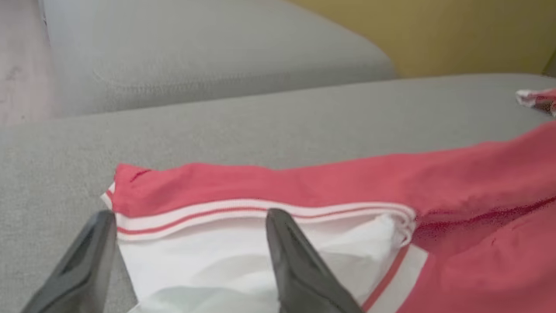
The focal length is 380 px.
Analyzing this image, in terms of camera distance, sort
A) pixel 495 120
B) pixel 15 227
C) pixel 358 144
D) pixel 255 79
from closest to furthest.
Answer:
pixel 15 227, pixel 358 144, pixel 495 120, pixel 255 79

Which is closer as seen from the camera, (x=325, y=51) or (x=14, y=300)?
(x=14, y=300)

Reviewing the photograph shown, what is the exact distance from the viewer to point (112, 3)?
71.3 cm

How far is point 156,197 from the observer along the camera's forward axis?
20.9cm

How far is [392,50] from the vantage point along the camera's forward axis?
0.783 metres

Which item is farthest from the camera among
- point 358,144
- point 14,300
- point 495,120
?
point 495,120

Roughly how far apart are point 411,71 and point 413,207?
58.0cm

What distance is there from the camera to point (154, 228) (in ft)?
0.643

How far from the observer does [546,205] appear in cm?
28.6

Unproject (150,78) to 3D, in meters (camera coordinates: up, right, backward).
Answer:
(0.105, -0.169, -0.492)

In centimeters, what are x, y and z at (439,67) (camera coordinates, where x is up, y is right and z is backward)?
(15.0, 27.1, -73.4)

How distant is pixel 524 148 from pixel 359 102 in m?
0.154

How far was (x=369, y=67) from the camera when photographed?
682 millimetres

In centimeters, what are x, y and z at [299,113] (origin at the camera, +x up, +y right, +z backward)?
(4.0, 1.9, -37.7)

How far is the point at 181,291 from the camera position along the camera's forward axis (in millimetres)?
163

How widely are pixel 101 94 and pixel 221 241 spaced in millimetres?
385

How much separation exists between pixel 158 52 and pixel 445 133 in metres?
0.375

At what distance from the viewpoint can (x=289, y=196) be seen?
22.6 centimetres

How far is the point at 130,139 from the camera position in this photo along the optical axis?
0.294m

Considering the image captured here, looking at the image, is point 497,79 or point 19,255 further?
point 497,79

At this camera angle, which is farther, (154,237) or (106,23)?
(106,23)

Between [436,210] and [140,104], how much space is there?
14.85 inches

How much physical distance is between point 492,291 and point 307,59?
1.543 ft
